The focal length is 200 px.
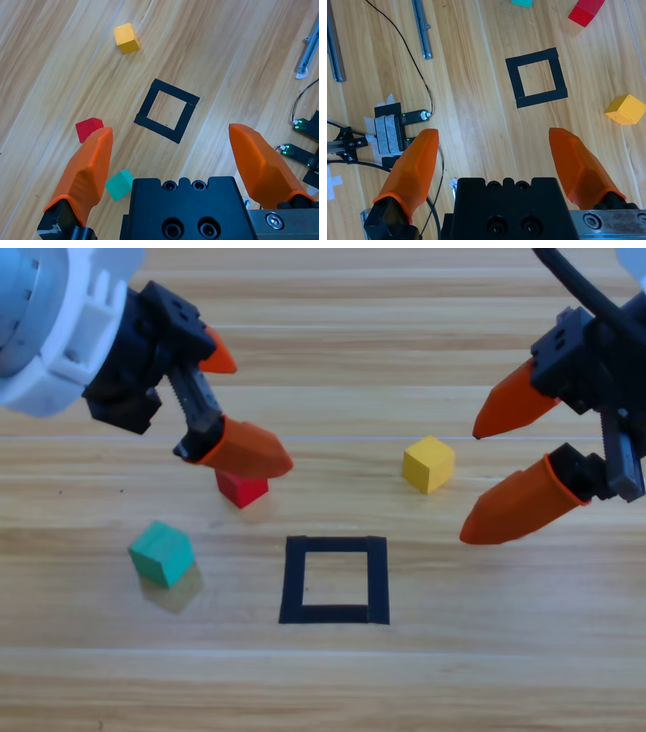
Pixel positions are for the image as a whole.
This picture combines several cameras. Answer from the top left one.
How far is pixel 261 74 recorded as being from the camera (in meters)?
0.38

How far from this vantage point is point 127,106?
414 mm

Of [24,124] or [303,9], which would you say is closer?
[303,9]

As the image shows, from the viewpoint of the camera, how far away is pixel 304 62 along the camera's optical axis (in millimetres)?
363

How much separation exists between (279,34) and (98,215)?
0.51 meters

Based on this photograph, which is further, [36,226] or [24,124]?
[24,124]

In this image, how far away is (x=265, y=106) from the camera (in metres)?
0.37

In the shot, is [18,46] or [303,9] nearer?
[303,9]

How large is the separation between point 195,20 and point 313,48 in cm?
23.3

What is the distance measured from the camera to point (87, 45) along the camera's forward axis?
0.45 meters

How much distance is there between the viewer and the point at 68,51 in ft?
1.48

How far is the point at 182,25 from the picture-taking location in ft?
1.38

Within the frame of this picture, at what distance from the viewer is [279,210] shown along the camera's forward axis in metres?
0.07

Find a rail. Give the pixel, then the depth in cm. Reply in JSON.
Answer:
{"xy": [307, 50], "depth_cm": 36.5}

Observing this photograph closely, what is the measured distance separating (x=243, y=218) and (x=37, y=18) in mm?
597

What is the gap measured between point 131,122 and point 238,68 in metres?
0.24

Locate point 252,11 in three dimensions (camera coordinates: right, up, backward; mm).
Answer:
(193, 229, -404)

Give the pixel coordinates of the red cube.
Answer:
[89,129]

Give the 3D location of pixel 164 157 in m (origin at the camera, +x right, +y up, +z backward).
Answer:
(0.011, -0.070, -0.388)
